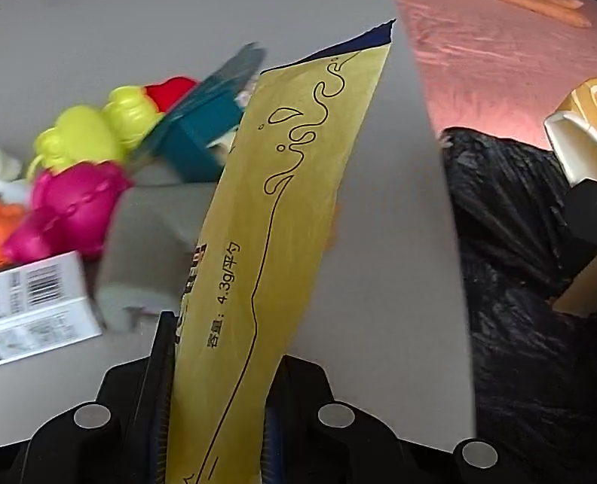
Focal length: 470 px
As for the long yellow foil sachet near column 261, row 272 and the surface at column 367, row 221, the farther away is the surface at column 367, row 221.
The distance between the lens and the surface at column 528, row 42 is 47 inches.
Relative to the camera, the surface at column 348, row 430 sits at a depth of 3 inches.
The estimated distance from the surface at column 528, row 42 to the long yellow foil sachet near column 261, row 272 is 57 inches.
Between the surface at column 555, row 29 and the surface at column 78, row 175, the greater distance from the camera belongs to the surface at column 555, row 29.
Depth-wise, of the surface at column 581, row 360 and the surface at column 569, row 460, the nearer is the surface at column 569, row 460.
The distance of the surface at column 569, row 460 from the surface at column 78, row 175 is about 21 inches.
